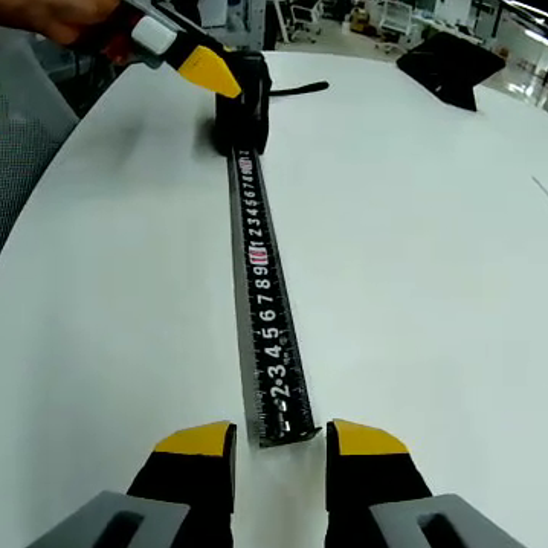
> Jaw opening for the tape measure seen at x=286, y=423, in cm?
Approx. 2.4 cm.
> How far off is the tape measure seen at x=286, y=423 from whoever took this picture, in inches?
Approx. 4.7 in.
